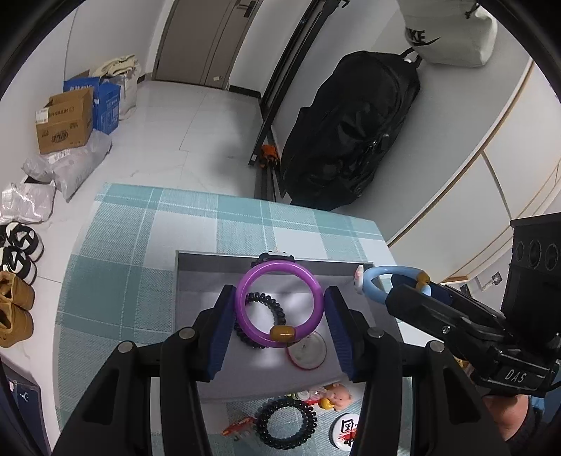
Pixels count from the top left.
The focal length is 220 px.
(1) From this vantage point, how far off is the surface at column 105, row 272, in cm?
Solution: Around 14.9 centimetres
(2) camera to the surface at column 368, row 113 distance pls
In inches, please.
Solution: Around 13.3 inches
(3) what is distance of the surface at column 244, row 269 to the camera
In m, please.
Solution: Around 0.165 metres
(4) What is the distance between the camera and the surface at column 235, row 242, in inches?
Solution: Around 9.3 inches
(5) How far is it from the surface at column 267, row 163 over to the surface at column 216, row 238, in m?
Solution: Around 0.907 metres
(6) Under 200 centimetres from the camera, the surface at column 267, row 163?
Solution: Yes
